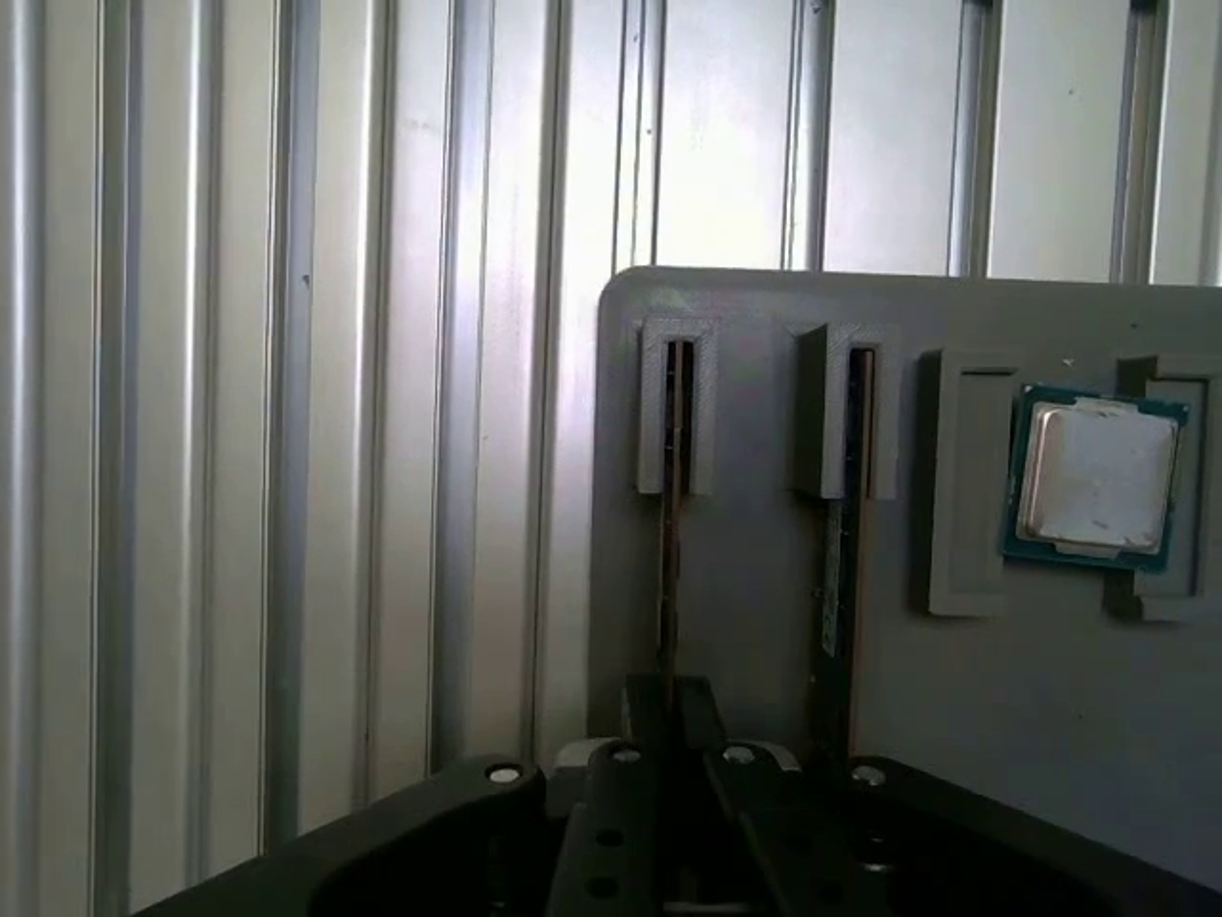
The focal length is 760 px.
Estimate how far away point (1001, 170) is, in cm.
17.4
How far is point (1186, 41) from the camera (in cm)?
17.4
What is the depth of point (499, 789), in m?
0.101
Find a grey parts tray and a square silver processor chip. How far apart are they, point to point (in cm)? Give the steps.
Grey parts tray: at (1054, 688), depth ≈ 17.4 cm
Square silver processor chip: at (1100, 457), depth ≈ 15.9 cm
Offset in the image plane ≈ 5.4 cm
Depth offset = 17.4 − 15.9 = 1.5 cm
Total distance = √(offset in the image plane² + depth offset²) = √(5.4² + 1.5²) = 5.6 cm
